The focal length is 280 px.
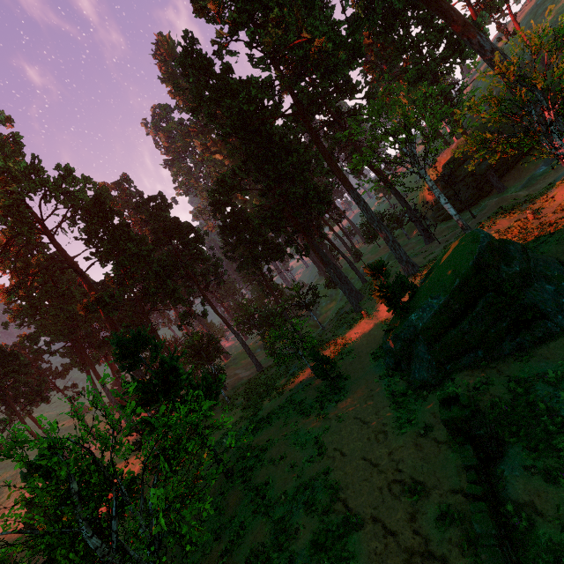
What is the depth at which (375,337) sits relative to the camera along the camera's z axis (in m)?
23.1

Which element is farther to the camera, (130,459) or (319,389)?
(130,459)

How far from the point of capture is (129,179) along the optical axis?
5712cm

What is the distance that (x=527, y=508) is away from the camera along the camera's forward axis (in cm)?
788

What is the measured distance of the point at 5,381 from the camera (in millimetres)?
37875

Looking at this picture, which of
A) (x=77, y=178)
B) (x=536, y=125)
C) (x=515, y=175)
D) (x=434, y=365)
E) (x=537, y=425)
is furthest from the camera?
(x=77, y=178)

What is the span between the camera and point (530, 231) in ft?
63.1

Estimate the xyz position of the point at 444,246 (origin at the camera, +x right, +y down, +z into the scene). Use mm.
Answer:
(16937, -3718, 29375)

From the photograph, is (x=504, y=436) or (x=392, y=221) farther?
(x=392, y=221)

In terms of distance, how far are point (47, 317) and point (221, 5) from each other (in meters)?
51.9

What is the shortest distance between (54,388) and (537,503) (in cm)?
7069

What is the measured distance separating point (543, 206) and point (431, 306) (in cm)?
1706

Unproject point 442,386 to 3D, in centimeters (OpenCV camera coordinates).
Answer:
(824, 535, 1445)

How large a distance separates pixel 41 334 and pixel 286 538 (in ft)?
159

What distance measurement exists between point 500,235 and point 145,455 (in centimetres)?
2817

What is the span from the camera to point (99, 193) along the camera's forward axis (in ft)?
117

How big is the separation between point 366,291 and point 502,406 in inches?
967

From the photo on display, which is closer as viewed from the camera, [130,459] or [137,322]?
[130,459]

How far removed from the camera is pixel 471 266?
42.8 ft

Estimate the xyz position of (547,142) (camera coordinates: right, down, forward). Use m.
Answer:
(14.68, -7.72, 15.59)

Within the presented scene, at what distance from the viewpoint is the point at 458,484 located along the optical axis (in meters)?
9.98

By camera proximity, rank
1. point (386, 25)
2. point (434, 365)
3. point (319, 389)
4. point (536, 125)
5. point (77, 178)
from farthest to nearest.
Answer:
1. point (77, 178)
2. point (386, 25)
3. point (319, 389)
4. point (536, 125)
5. point (434, 365)

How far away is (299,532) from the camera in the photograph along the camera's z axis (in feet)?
39.3
